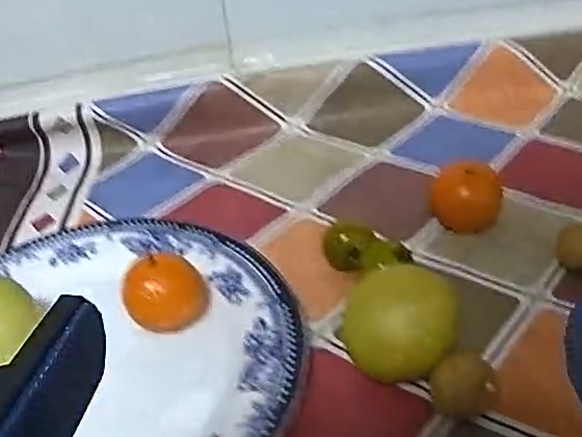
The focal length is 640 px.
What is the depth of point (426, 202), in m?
0.382
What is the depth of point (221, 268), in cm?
32.8
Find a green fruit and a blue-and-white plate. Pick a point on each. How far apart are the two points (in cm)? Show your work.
Green fruit: at (396, 330), depth ≈ 24.6 cm
Blue-and-white plate: at (183, 414), depth ≈ 24.9 cm
Difference in the image plane ≈ 9.9 cm
Depth difference = 24.9 − 24.6 = 0.3 cm
Total distance = √(difference in the image plane² + depth difference²) = √(9.9² + 0.3²) = 9.9 cm
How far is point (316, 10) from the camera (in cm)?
48.5
